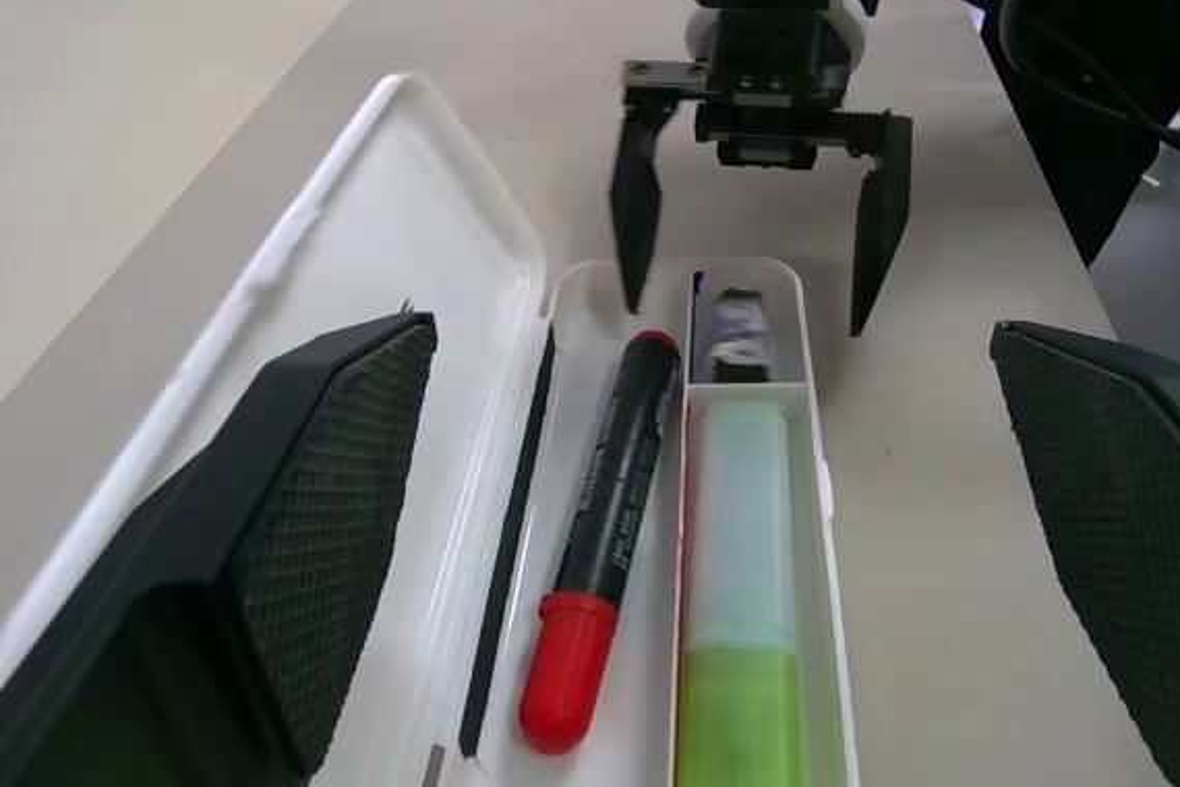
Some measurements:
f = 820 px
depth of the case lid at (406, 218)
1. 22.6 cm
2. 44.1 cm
1.
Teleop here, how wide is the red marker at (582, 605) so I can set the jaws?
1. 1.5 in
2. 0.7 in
2.
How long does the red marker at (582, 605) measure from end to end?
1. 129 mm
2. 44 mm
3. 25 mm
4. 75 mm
1.
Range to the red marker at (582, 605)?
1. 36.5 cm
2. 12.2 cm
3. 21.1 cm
3.
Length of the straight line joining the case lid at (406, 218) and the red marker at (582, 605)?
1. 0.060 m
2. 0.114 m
2.
